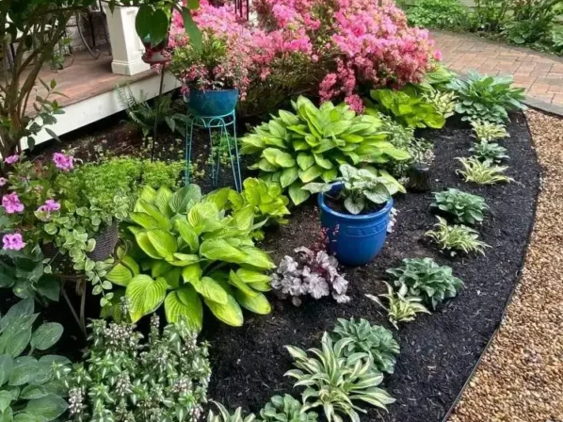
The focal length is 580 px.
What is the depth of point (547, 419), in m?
2.112
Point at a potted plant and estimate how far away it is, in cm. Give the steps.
Location: (357, 213)
Edge pixels: (349, 264), (364, 168)
Apparent size = sqrt((364 - 349)^2 + (264 - 168)^2) = 97 px
Physical size ≈ 44.2 cm
Depth = focal length * physical size / apparent size = 580 * 44.2 / 97 = 264.3 cm
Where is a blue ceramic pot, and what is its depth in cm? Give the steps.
Location: (354, 231)
Edge pixels: (317, 203), (380, 249)
Apparent size = sqrt((380 - 317)^2 + (249 - 203)^2) = 78 px
Physical size ≈ 35.6 cm
Depth = focal length * physical size / apparent size = 580 * 35.6 / 78 = 264.7 cm
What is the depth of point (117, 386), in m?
1.949
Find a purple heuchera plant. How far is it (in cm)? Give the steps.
Location: (311, 276)
Edge pixels: (274, 272), (347, 280)
Apparent size = sqrt((347 - 274)^2 + (280 - 272)^2) = 73 px
Physical size ≈ 32.0 cm
Depth = focal length * physical size / apparent size = 580 * 32.0 / 73 = 254.2 cm
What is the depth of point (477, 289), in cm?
262.5
